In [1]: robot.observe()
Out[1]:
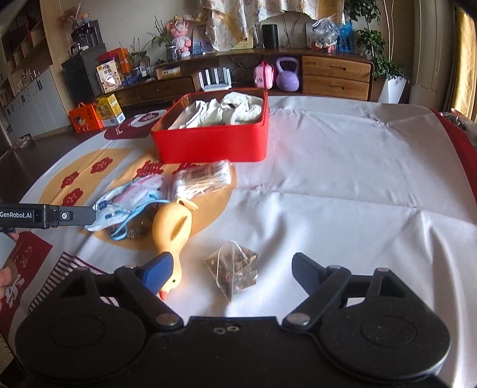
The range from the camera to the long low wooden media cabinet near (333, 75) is 1.2 m.
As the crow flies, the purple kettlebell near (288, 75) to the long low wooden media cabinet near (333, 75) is 0.3 m.
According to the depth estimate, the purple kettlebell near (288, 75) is 1.3 m from the camera.
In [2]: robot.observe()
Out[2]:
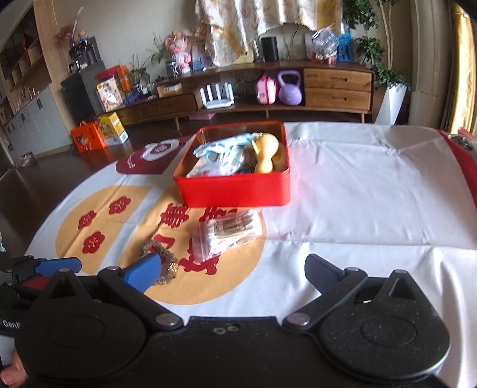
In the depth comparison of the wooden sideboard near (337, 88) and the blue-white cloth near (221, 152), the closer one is the blue-white cloth.
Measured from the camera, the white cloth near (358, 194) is 0.3 m away.
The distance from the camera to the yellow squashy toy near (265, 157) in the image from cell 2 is 0.3 m.
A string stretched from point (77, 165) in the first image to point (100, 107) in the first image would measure 1.8 m.
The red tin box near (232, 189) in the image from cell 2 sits 0.3 m from the camera.
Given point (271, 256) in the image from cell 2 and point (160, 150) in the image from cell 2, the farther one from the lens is point (160, 150) in the image from cell 2.
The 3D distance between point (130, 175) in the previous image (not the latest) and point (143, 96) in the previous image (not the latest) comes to 1.8 m.
